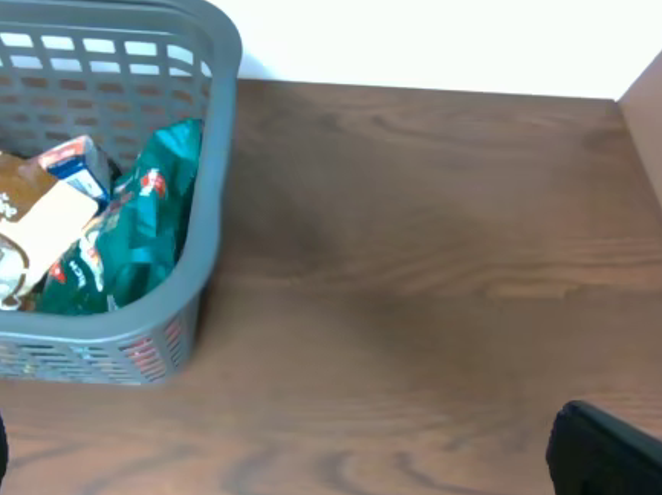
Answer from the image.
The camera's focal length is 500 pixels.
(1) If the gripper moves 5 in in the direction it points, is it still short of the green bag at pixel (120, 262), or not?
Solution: yes
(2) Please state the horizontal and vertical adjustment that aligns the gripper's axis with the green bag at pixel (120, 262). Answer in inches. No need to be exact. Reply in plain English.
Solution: The in-plane displacement from the gripper axis to the green bag at pixel (120, 262) amounts to 5 in to the left and 3 in down.
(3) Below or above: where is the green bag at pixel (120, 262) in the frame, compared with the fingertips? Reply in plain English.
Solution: The green bag at pixel (120, 262) appears above the fingertips in the frame.
